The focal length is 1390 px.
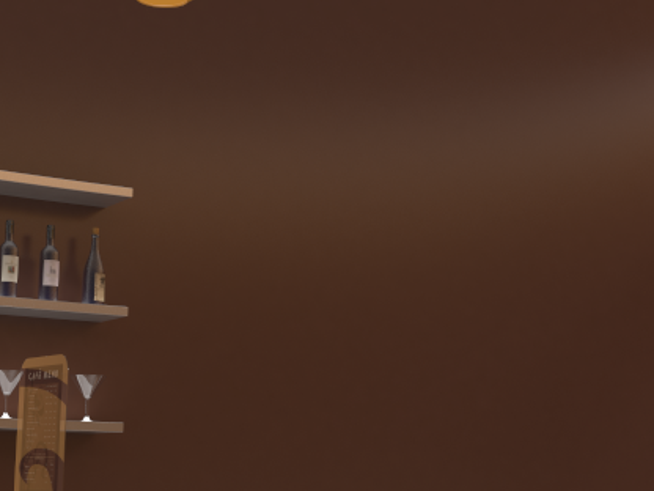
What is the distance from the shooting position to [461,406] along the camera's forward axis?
5921mm

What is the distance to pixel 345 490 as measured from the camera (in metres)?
5.69

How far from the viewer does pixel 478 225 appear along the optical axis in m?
6.07

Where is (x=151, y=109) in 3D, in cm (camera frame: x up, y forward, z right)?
(54, 556, -70)

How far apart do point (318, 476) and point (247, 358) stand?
1.84 ft

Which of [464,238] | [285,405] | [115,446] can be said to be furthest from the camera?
[464,238]

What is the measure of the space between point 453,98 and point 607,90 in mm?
757

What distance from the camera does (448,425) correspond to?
5890 millimetres

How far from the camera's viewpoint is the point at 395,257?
19.4 ft

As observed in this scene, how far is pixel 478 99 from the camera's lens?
243 inches

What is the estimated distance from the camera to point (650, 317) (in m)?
6.22

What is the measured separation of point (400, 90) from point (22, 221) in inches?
69.9

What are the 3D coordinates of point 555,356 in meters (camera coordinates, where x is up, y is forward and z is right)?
(-0.48, 6.08, 1.00)

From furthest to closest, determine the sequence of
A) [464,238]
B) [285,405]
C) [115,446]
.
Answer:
1. [464,238]
2. [285,405]
3. [115,446]

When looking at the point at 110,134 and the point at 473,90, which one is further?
the point at 473,90

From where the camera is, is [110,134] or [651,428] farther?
[651,428]

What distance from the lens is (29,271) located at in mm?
5202

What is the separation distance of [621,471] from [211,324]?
1.94 m

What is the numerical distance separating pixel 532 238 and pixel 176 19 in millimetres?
1818

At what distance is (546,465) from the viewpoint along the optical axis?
5995 millimetres

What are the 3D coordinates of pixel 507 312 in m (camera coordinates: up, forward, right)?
(-0.29, 6.05, 0.78)

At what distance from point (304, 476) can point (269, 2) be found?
1972 mm

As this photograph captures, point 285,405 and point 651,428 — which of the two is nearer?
point 285,405
